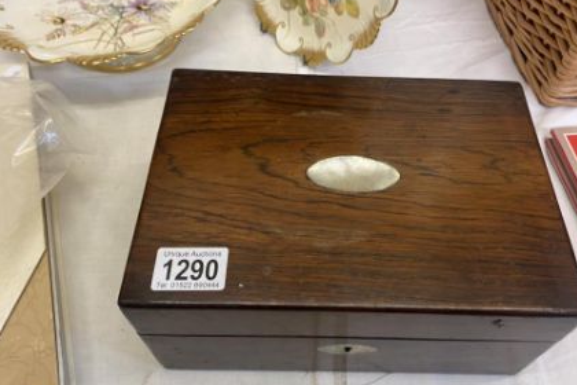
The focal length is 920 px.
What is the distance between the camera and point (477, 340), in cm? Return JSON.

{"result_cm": 63.0}

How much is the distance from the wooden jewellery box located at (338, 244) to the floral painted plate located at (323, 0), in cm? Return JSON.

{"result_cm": 28.4}

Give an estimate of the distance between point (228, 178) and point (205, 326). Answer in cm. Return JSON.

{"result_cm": 10.5}

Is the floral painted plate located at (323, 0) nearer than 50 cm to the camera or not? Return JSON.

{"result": false}

